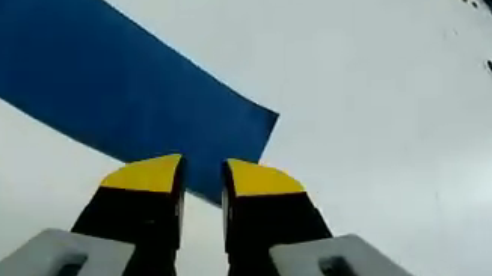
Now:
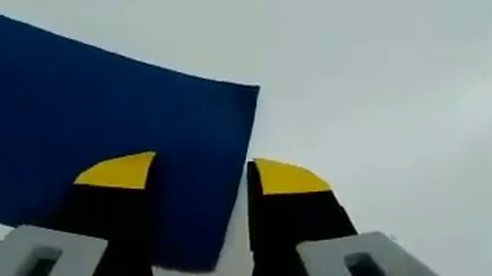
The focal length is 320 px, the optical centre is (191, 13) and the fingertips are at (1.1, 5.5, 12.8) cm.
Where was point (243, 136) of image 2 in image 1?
[256, 154]
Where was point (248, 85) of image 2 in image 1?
[271, 110]
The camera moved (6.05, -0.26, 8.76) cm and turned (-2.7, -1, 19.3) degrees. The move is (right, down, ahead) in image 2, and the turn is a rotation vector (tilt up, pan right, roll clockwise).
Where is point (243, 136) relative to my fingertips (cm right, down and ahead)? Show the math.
Match in image 1: (256, 154)
Lens distortion: too large to triangulate
Depth ≈ 13.4 cm
Right of the camera ≈ 2.3 cm
Down from the camera ≈ 5.5 cm
From the fingertips = (right, down, depth) − fingertips = (2.3, 5.5, 13.4) − (1.1, 5.5, 12.8) = (1.2, 0.0, 0.6) cm
Between the fingers? maybe
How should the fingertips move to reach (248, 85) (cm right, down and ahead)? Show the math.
Match in image 1: (271, 110)
Lens distortion: too large to triangulate
Depth ≈ 15.5 cm
Right of the camera = (x − centre x) × depth / focal length = (248 − 191) × 15.5 / 320 = 2.8 cm
Down from the camera = (y − centre y) × depth / focal length = (85 − 13) × 15.5 / 320 = 3.5 cm
From the fingertips = (right, down, depth) − fingertips = (2.8, 3.5, 15.5) − (1.1, 5.5, 12.8) = (1.7, -2.0, 2.7) cm
Between the fingers? no
